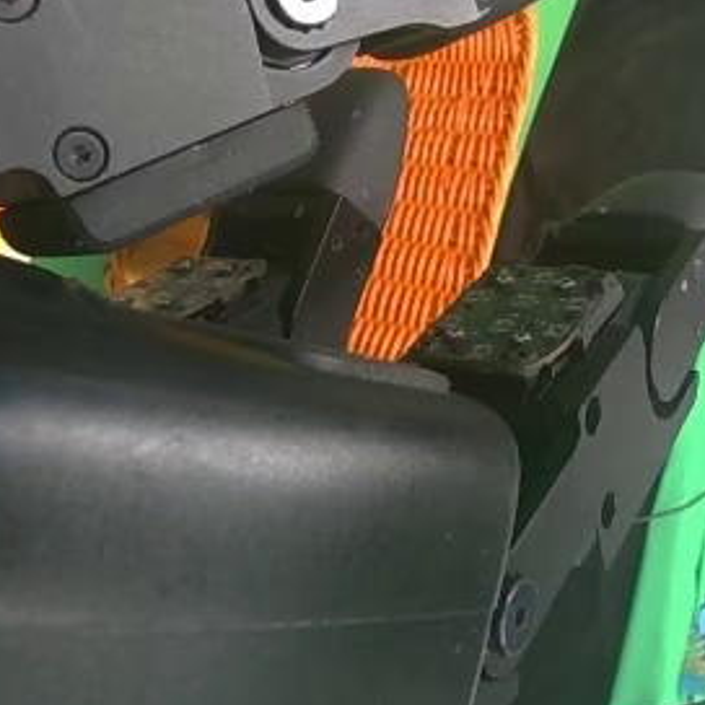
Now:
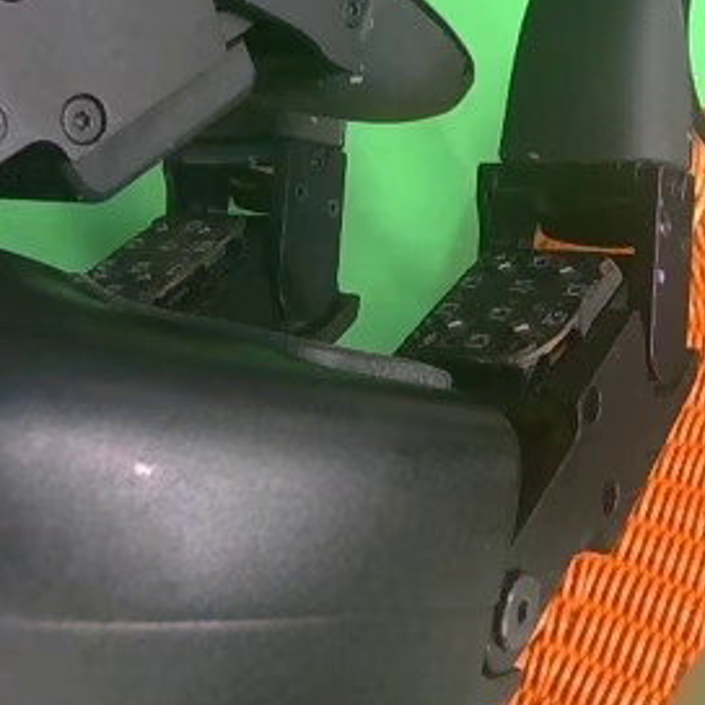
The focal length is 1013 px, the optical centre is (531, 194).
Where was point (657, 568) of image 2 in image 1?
[405, 234]
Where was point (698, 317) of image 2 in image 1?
hidden
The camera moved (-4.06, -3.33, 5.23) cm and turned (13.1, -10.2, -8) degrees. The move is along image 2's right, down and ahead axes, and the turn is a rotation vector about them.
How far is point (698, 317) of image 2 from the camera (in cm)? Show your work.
In image 1: hidden, so can't triangulate
Depth by eye ≈ 53.1 cm
